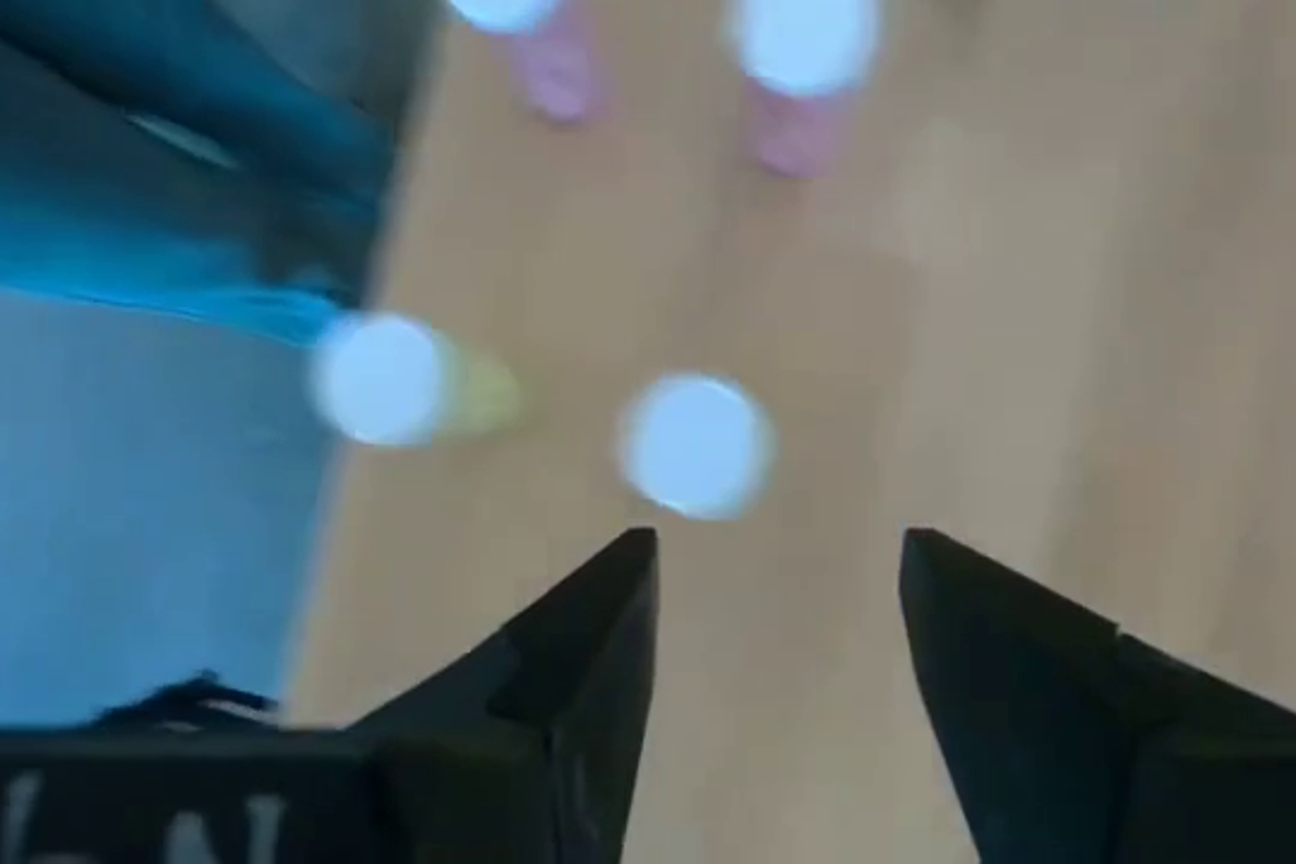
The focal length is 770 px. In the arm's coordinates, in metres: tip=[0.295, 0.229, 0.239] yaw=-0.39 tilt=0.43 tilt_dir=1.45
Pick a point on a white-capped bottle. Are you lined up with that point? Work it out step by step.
White-capped bottle: at (697, 445)
Where the gripper would land: (781, 512)
Offset right in the image ≈ -0.015 m
Offset up in the image ≈ 0.016 m
Image right, in the arm's axes = (cos(yaw), sin(yaw)) = (cos(-0.39), sin(-0.39)) = (0.925, -0.380)
Image up, in the arm's axes = (-sin(yaw), cos(yaw)) = (0.380, 0.925)
Move = offset right × image right + offset up × image up = -0.015 × (0.925, -0.380) + 0.016 × (0.380, 0.925) = (-0.008, 0.021) m
Target = tip + move = (0.295, 0.229) + (-0.008, 0.021) = (0.287, 0.250) m
Distance to move = √((-0.008)² + 0.021²) = 0.022 m
Lined up (within 0.02 m)? 0.022 ≥ 0.02, so no
